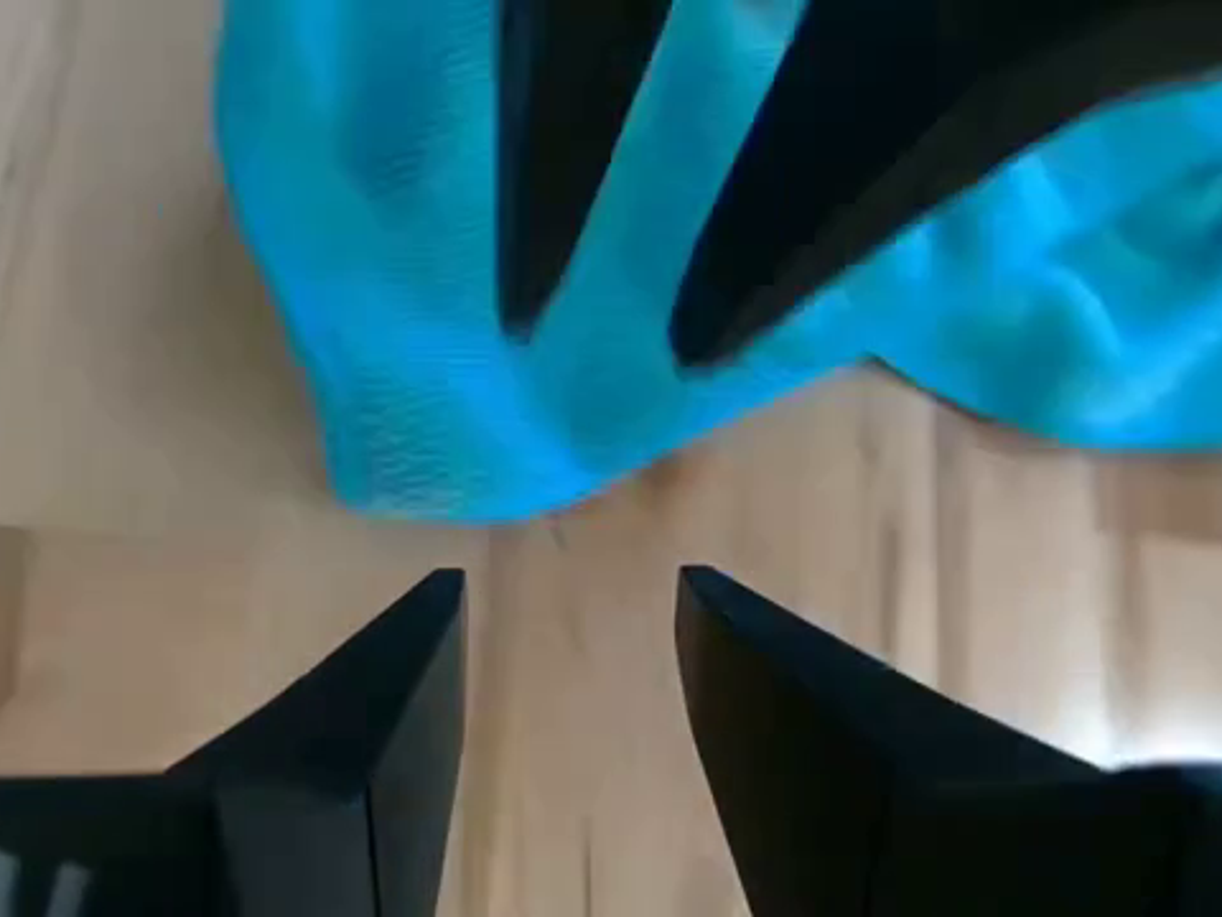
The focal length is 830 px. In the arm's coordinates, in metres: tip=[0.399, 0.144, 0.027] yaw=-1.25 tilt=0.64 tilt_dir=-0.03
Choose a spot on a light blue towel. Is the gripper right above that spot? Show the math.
Light blue towel: at (1085, 304)
Spot straight below the gripper: (513, 614)
Offset right in the image: about 0.123 m
Offset up in the image: about 0.067 m
Image right, in the arm's axes = (cos(yaw), sin(yaw)) = (cos(-1.25), sin(-1.25)) = (0.315, -0.949)
Image up, in the arm's axes = (-sin(yaw), cos(yaw)) = (0.949, 0.315)
Move = offset right * image right + offset up * image up = 0.123 * (0.315, -0.949) + 0.067 * (0.949, 0.315) = (0.102, -0.096) m
New position = tip + move = (0.399, 0.144) + (0.102, -0.096) = (0.501, 0.048) m
Length of the move = sqrt(0.102^2 + (-0.096)^2) = 0.140 m
Lined up (within 0.02 m)? 0.140 >= 0.02, so no
